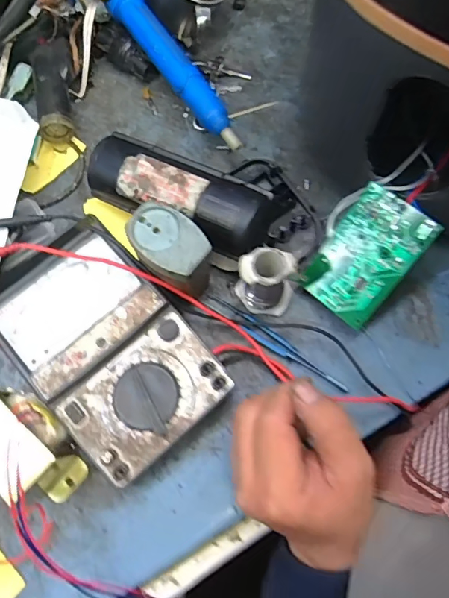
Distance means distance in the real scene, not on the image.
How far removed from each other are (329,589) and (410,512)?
81 millimetres

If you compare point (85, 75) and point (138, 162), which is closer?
point (138, 162)

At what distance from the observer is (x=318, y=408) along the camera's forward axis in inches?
10.89

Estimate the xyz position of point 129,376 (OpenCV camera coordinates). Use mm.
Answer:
(-67, 55, 329)

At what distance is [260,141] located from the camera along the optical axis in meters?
0.433

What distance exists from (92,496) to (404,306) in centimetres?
28.4

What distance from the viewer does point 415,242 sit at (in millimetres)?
331

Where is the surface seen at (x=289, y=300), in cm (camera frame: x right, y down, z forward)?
(5.3, 0.1, 38.4)

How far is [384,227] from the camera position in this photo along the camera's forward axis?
0.342 meters

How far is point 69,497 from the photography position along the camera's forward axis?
1.124ft

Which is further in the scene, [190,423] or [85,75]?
[85,75]

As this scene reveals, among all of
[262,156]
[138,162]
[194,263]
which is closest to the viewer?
[194,263]

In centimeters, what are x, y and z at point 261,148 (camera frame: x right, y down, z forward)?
(3.4, -14.0, 43.1)

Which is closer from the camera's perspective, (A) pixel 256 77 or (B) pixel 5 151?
(B) pixel 5 151

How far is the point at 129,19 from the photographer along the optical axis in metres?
0.409

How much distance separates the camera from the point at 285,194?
1.294 ft

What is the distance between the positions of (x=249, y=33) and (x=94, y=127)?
0.609ft

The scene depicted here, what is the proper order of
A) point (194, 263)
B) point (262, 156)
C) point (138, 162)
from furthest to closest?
point (262, 156), point (138, 162), point (194, 263)

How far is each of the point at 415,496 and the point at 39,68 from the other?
440mm

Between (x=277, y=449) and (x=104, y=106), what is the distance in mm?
354

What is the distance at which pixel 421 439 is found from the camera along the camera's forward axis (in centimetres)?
32.6

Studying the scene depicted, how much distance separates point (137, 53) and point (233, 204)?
20.4 centimetres

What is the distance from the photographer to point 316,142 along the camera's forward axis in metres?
0.430
